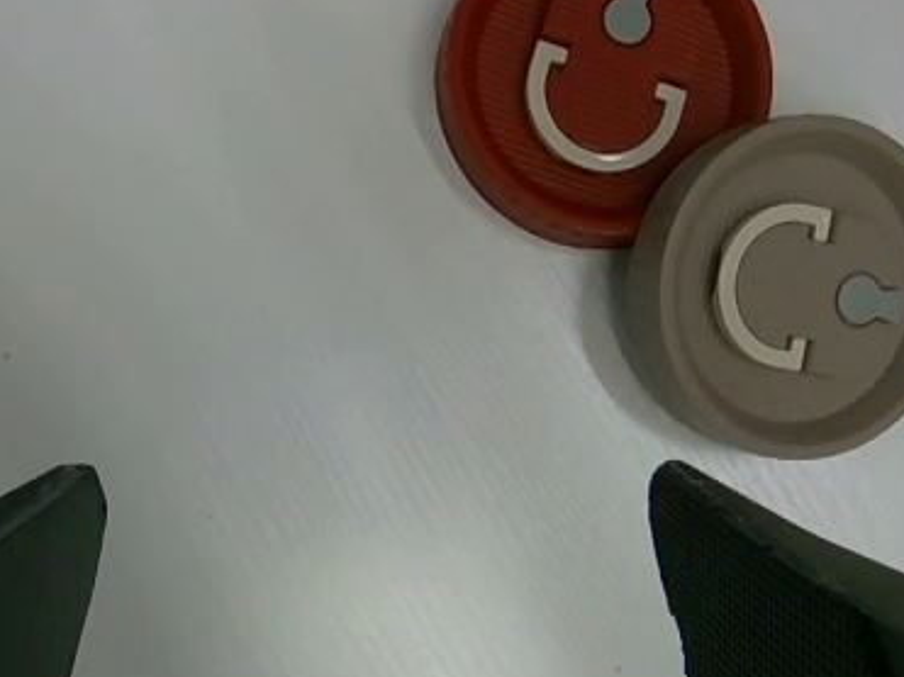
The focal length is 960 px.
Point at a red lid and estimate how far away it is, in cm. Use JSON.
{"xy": [605, 47], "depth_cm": 32.5}
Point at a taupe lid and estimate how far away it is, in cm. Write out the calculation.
Location: (795, 271)
Opposite edges: (793, 118), (793, 456)
Span in pixels = 456 − 118 = 338 px
Real span ≈ 11.2 cm
Distance = focal length × real span ÷ span in pixels = 960 × 11.2 ÷ 338 = 31.8 cm
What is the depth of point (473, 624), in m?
0.327
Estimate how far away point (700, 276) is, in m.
0.311
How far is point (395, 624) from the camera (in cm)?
32.5
